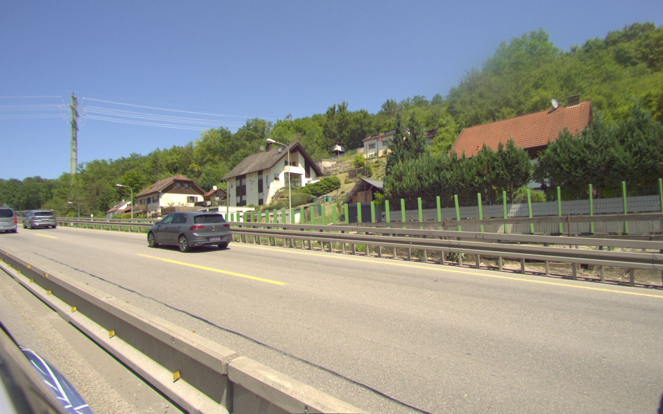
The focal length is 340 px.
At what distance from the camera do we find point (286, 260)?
1039 centimetres

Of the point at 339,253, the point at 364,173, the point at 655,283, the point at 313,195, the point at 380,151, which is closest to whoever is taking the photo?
the point at 655,283

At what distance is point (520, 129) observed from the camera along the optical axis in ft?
97.7

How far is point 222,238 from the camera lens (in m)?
11.2

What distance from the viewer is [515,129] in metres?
30.1

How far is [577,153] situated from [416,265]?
33.9ft

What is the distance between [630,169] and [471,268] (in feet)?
32.0

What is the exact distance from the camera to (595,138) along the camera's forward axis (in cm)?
1454

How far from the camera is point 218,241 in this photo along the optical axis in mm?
10955

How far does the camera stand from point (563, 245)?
28.2 ft

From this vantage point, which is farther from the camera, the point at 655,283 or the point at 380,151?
the point at 380,151

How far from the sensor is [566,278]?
761 centimetres

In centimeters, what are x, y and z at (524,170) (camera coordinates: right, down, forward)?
(945, -165, 1645)

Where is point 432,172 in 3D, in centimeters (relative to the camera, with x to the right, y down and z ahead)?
(594, -183, 1933)

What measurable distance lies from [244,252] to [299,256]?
2374 mm

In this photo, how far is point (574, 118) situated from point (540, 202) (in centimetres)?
1514

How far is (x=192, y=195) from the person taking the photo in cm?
7113

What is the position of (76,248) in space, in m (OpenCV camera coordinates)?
(-10.61, 1.78, 14.63)

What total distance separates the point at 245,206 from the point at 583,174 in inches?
1952

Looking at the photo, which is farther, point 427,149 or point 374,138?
point 374,138

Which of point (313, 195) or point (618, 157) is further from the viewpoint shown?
point (313, 195)

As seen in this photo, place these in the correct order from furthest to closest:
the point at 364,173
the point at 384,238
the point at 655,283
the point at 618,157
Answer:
the point at 364,173 → the point at 618,157 → the point at 384,238 → the point at 655,283

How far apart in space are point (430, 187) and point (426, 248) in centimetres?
1028
